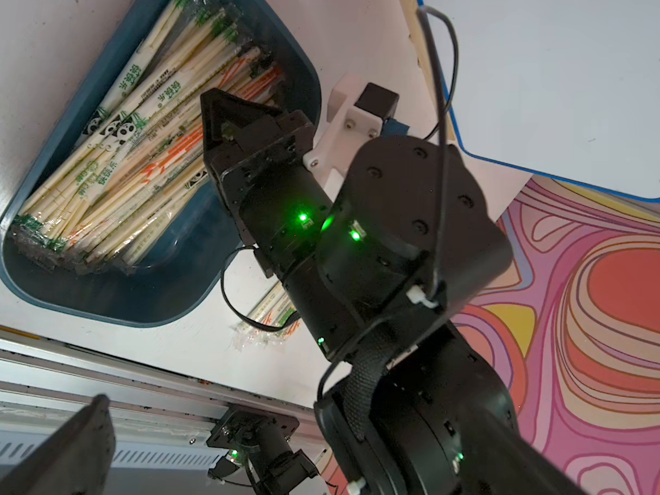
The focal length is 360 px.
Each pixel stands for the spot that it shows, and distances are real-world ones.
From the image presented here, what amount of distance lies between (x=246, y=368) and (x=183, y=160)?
32.1cm

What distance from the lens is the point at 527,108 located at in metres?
0.38

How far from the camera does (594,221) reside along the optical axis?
2.639 ft

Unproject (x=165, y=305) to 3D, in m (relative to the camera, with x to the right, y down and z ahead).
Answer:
(-0.147, 0.048, 0.311)

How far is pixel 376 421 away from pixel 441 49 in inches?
13.37

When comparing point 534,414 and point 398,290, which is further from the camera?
point 534,414

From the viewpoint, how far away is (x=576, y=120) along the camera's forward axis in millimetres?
367

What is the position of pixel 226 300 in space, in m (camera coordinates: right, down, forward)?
(-0.122, 0.058, 0.415)

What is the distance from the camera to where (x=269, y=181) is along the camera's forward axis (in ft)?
0.77

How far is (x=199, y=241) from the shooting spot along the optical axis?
13.31 inches

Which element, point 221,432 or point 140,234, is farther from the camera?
point 221,432

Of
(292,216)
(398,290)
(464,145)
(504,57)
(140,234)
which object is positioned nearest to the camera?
(398,290)

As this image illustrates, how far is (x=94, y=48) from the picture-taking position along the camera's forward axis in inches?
8.82

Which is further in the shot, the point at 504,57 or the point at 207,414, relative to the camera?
the point at 207,414

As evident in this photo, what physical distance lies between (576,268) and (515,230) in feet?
0.42

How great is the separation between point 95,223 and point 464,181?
26.2cm

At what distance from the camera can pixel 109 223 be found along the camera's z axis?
27.5 cm

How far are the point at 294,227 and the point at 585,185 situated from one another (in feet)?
1.20

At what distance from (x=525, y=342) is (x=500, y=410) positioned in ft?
2.22

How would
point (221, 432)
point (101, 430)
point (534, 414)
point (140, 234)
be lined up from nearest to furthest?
point (101, 430) → point (140, 234) → point (221, 432) → point (534, 414)

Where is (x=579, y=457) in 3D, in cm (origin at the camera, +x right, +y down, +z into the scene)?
(42.1, 33.6, 71.9)

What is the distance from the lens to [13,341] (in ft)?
0.94

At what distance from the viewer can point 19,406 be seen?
12.43 inches
